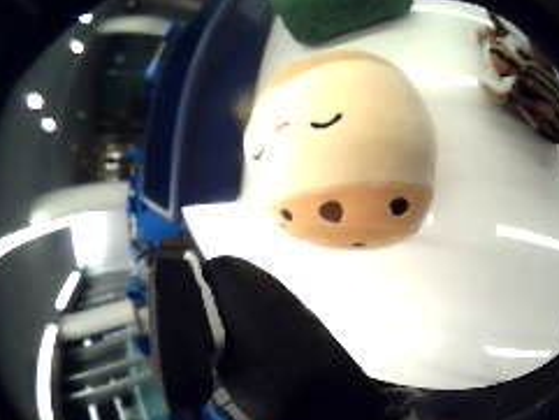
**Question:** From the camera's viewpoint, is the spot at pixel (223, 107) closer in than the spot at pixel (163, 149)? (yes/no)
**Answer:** Yes.

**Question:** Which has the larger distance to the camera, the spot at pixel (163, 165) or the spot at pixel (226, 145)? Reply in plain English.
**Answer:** Comparing how far the spot at pixel (163, 165) and the spot at pixel (226, 145) are from the camera, the farther is the spot at pixel (163, 165).

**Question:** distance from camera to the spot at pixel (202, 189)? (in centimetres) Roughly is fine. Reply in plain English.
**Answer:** Along the camera's viewing axis, the spot at pixel (202, 189) is 20 cm out.

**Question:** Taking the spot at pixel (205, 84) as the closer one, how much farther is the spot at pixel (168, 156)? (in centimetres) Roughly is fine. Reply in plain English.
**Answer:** The camera's distance to the spot at pixel (168, 156) is greater than its distance to the spot at pixel (205, 84) by 15 cm.

